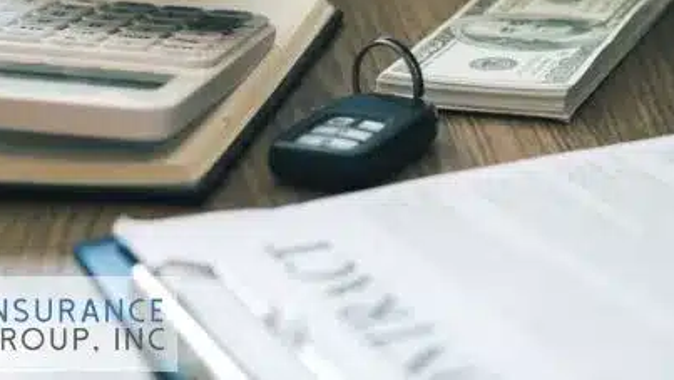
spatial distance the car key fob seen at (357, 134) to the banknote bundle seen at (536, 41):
14.8 centimetres.
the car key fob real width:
3.5 centimetres.
